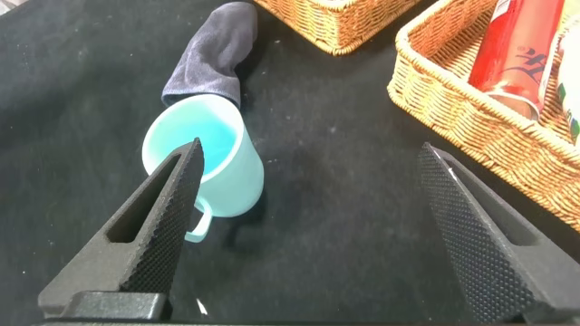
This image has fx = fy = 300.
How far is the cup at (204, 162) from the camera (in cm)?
25.5
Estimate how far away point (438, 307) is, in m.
0.217
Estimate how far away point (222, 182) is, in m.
0.215
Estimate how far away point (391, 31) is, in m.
0.358
